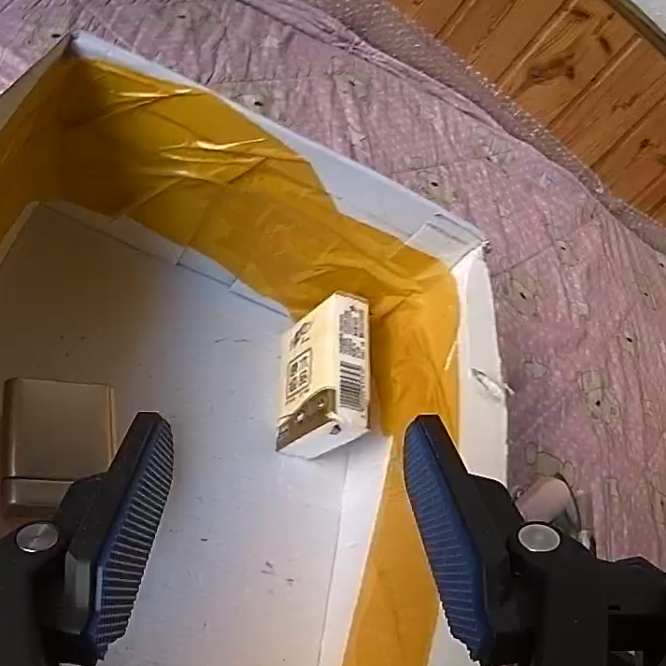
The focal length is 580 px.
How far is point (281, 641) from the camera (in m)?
0.239
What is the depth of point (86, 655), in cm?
6.5
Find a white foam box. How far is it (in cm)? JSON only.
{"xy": [386, 192], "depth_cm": 26.5}
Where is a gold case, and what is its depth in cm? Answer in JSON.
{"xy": [59, 440], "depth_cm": 20.4}
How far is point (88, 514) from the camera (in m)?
0.089
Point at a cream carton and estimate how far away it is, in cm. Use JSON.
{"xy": [330, 384], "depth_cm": 27.0}
